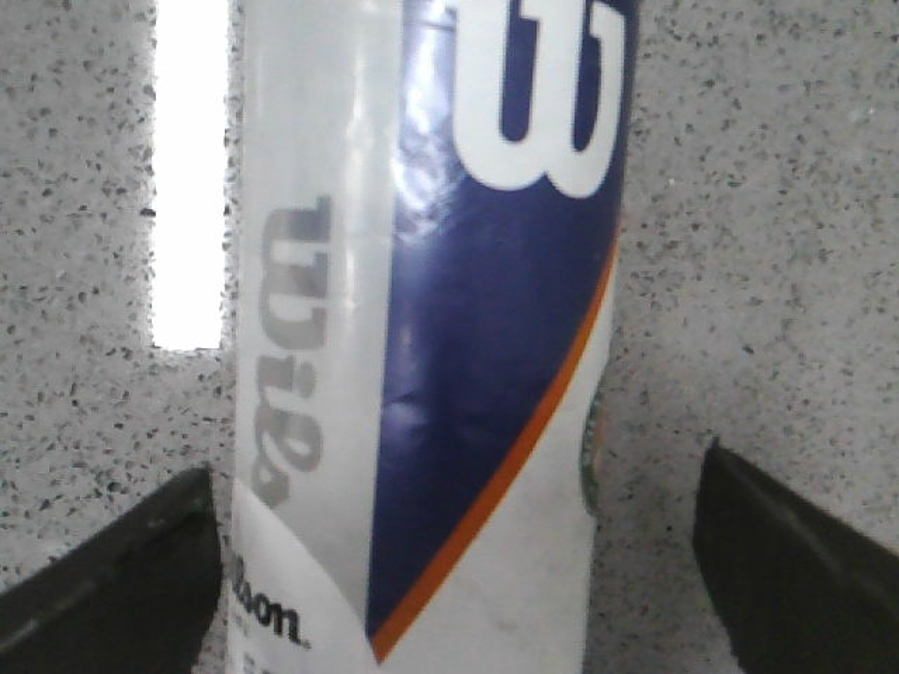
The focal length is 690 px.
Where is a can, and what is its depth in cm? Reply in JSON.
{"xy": [436, 141], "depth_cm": 8.1}
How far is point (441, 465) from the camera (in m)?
0.086
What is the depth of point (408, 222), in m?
0.082
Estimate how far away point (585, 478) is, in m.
0.097
